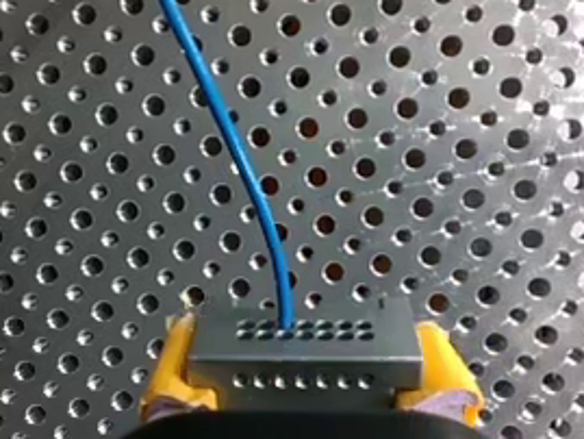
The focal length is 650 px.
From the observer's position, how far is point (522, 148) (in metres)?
0.26

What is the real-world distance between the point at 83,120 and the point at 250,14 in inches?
3.19

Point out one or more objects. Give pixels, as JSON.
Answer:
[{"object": "grey connector", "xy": [305, 350]}]

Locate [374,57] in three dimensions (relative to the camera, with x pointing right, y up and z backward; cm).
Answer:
(3.3, 6.4, -26.1)

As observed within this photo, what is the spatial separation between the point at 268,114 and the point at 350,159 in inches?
1.50

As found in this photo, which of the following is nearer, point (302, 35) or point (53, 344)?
point (302, 35)

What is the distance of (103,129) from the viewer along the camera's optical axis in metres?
0.27

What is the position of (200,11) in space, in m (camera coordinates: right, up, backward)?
(-0.036, 0.082, -0.265)

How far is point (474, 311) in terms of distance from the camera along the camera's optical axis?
0.27 m

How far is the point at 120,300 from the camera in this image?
0.28 meters

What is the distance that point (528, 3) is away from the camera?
0.26m

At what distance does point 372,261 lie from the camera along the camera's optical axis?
269 millimetres

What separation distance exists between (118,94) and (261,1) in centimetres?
6.9

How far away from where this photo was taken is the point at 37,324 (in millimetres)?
283

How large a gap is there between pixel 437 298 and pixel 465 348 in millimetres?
24

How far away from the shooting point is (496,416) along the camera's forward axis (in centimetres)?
27.1

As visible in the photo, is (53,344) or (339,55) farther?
(53,344)
